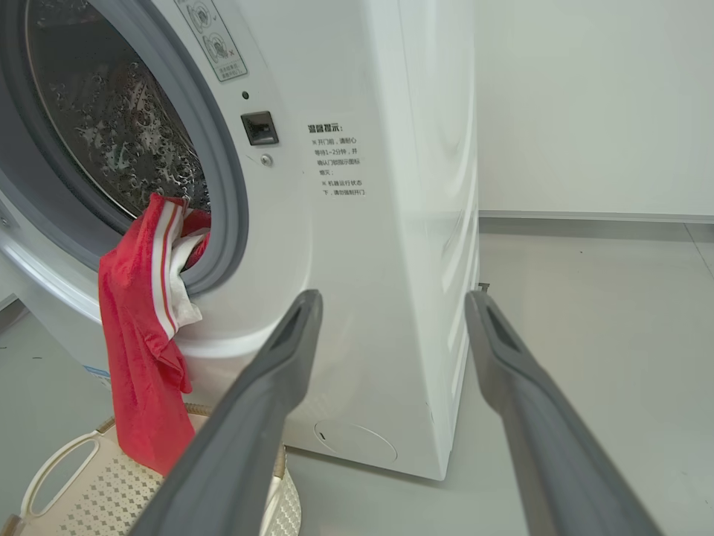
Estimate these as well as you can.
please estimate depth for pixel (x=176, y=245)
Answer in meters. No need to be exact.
0.41

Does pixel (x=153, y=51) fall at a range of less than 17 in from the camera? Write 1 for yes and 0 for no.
1

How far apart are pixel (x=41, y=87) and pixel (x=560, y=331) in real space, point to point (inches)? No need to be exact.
33

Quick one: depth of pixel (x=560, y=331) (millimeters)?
678

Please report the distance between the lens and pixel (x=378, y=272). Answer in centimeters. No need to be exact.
28

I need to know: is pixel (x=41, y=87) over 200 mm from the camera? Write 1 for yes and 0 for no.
1

